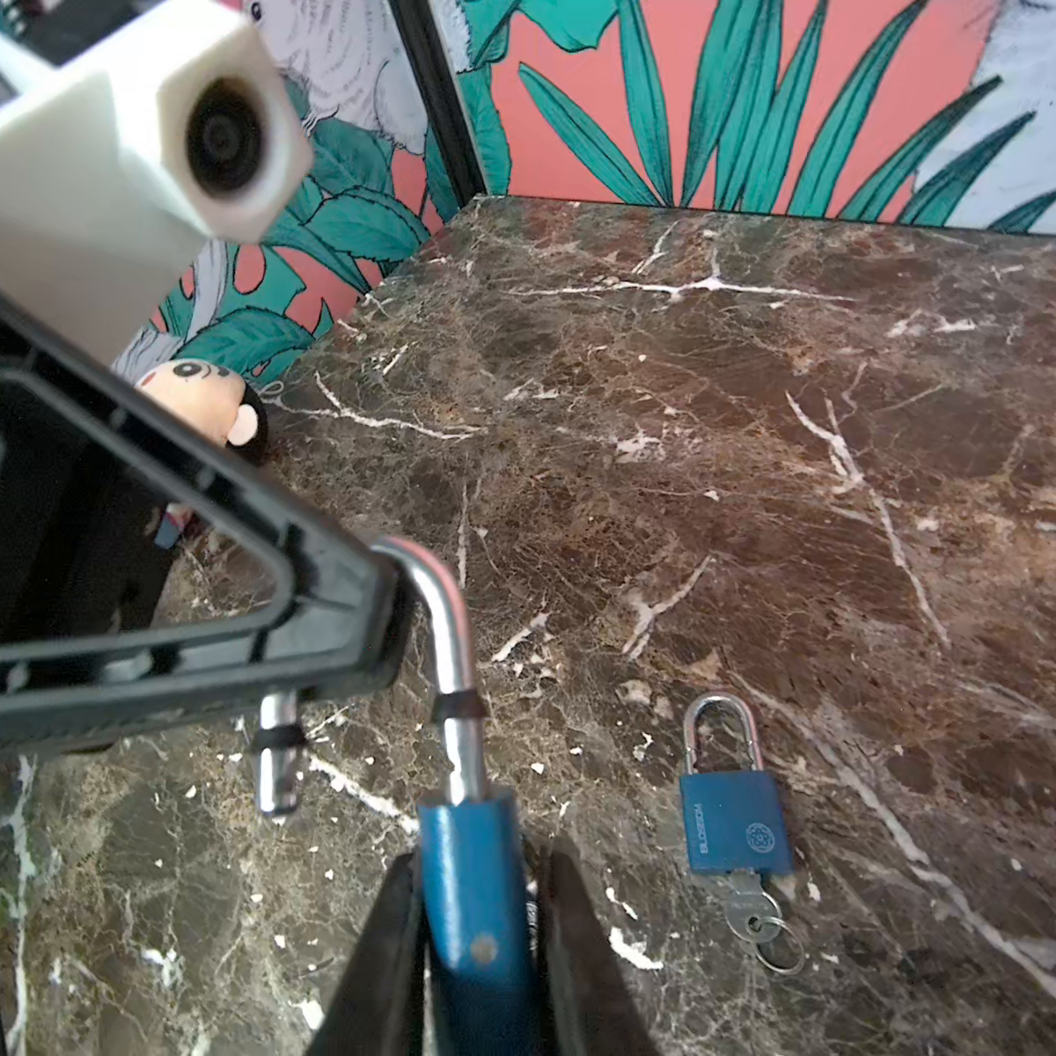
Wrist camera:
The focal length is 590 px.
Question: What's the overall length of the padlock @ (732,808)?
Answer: 71 millimetres

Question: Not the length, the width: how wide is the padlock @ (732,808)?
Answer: 36 millimetres

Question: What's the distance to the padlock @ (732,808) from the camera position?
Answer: 237 millimetres

